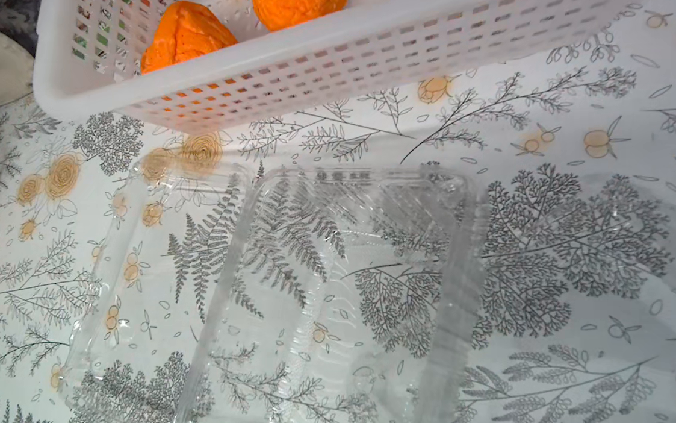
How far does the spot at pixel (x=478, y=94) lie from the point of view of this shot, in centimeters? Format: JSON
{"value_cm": 26.2}
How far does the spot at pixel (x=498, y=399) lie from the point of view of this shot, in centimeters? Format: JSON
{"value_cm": 21.3}
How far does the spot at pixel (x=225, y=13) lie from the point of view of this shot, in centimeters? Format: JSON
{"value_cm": 33.5}
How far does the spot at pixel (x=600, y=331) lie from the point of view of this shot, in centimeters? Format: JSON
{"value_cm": 21.1}
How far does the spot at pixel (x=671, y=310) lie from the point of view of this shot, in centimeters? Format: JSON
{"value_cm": 20.7}
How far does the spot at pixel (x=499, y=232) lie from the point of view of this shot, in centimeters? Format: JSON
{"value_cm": 23.5}
